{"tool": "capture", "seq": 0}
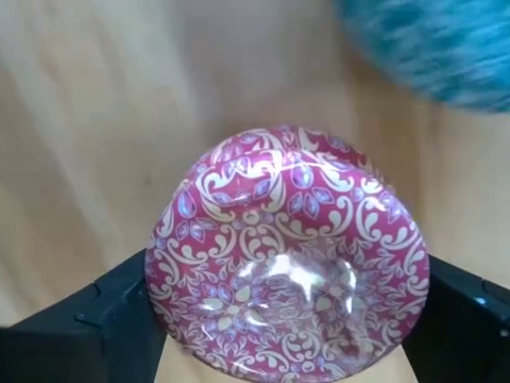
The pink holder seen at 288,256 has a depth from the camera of 8 cm.
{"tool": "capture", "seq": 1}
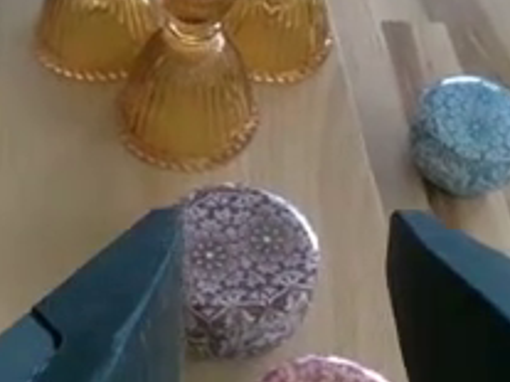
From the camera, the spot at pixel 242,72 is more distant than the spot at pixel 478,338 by 30 cm.
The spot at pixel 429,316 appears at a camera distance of 9 cm.
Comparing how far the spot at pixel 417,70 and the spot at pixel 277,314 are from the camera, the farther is the spot at pixel 417,70.
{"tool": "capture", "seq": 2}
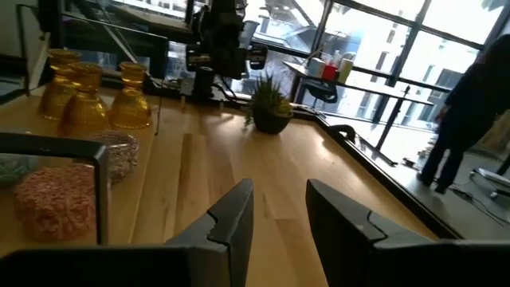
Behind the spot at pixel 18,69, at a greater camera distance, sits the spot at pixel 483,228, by 165 cm.
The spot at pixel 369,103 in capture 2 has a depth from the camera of 439 cm.
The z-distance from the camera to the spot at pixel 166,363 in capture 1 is 9 cm.
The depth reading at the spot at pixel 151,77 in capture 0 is 11 cm.
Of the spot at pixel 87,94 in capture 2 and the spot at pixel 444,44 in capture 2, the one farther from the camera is the spot at pixel 444,44 in capture 2.
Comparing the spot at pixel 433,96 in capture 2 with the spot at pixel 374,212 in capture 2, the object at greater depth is the spot at pixel 433,96 in capture 2.
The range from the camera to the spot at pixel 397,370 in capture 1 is 32 cm.
